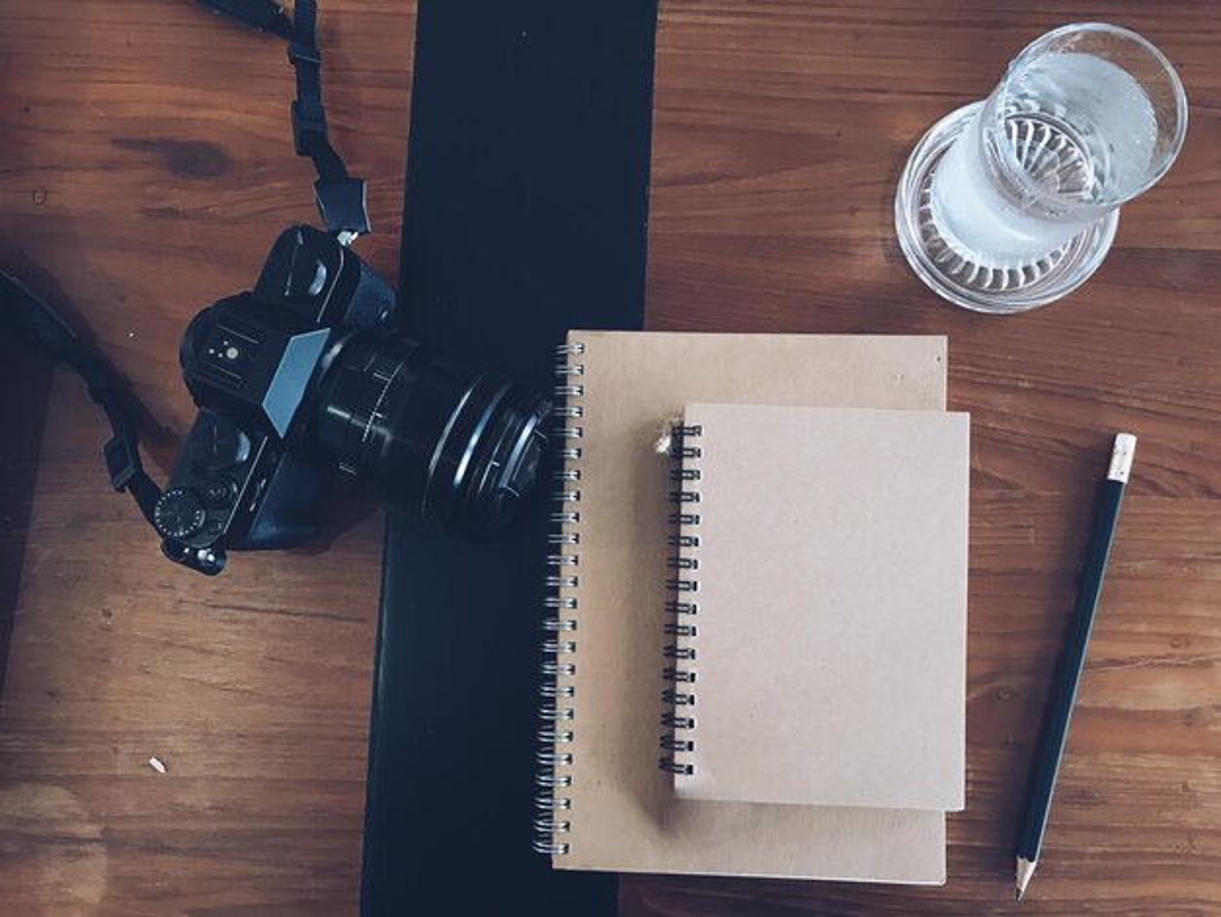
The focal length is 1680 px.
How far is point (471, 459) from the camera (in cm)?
60.6
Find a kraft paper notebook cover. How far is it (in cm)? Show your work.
Pixel: (632, 598)
Edges: (679, 871), (691, 336)
Apparent size = sqrt((691 - 679)^2 + (871 - 336)^2) = 535 px
Physical size ≈ 20.2 cm
Depth = focal length * physical size / apparent size = 1680 * 20.2 / 535 = 63.4 cm
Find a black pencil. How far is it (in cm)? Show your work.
Pixel: (1071, 664)
Edges: (1017, 894), (1126, 434)
Apparent size = sqrt((1126 - 1017)^2 + (894 - 434)^2) = 473 px
Physical size ≈ 17.6 cm
Depth = focal length * physical size / apparent size = 1680 * 17.6 / 473 = 62.5 cm
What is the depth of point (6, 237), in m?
0.671
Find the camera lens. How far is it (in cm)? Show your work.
Pixel: (430, 434)
Edges: (322, 381), (533, 484)
Apparent size = sqrt((533 - 322)^2 + (484 - 381)^2) = 235 px
Physical size ≈ 8.5 cm
Depth = focal length * physical size / apparent size = 1680 * 8.5 / 235 = 60.8 cm
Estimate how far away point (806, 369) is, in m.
0.636
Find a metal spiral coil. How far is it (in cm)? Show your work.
Pixel: (560, 611)
Edges: (549, 853), (572, 342)
Apparent size = sqrt((572 - 549)^2 + (853 - 342)^2) = 512 px
Physical size ≈ 19.3 cm
Depth = focal length * physical size / apparent size = 1680 * 19.3 / 512 = 63.3 cm
